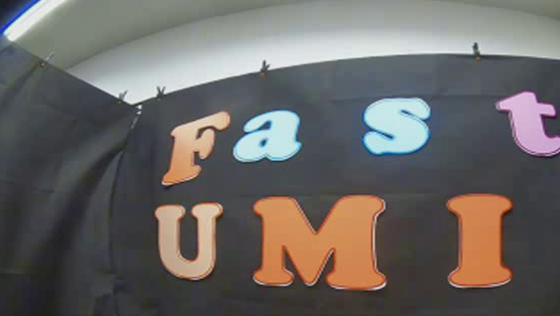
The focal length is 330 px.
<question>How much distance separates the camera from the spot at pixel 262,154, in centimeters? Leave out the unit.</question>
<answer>95.3</answer>
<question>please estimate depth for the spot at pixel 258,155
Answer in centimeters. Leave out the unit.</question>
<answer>95.7</answer>
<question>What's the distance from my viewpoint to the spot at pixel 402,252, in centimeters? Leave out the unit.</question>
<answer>68.0</answer>
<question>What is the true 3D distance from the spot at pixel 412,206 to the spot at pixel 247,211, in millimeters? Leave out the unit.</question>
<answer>431</answer>
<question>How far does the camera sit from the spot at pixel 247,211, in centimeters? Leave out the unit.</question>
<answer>87.8</answer>
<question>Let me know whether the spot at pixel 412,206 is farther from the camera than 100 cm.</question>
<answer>nope</answer>
